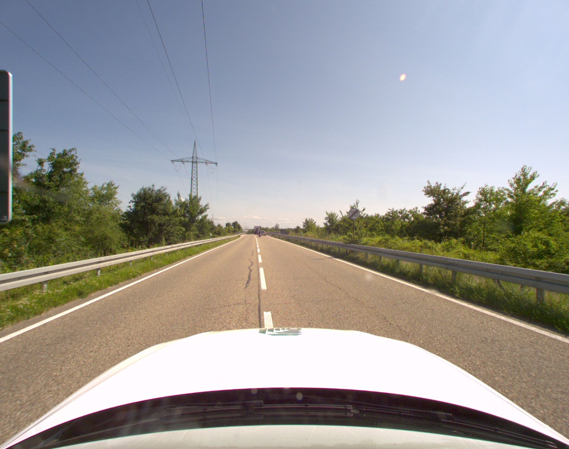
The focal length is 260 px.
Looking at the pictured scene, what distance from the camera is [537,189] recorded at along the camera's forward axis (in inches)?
488

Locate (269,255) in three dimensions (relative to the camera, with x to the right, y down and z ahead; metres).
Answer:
(-0.96, 1.89, 15.90)

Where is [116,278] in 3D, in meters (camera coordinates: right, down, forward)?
(-4.96, 1.57, 7.55)

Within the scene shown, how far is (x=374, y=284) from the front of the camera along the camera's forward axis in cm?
711

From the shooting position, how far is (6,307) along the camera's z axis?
14.6 feet

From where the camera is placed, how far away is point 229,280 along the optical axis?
26.3ft

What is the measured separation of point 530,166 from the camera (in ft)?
41.3

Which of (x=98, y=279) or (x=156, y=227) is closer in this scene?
(x=98, y=279)

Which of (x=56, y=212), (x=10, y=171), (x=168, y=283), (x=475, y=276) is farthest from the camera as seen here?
(x=56, y=212)

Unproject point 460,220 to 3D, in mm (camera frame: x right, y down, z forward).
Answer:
(11088, -246, 16897)

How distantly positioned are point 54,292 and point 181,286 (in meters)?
2.70

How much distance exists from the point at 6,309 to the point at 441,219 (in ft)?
64.3

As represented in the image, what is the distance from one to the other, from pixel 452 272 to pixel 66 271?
9599 millimetres

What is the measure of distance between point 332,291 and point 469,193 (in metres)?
16.1

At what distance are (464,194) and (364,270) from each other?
1291 centimetres

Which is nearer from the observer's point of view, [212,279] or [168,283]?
[168,283]

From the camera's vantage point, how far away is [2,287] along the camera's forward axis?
15.1ft

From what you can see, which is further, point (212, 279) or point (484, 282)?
point (212, 279)

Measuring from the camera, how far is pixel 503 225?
43.4ft

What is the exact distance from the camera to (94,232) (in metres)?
20.2

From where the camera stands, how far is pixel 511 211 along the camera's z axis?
1483 cm

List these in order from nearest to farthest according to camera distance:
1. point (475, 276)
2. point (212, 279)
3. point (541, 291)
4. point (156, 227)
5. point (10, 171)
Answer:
point (541, 291)
point (10, 171)
point (475, 276)
point (212, 279)
point (156, 227)

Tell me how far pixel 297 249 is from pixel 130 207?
885 inches
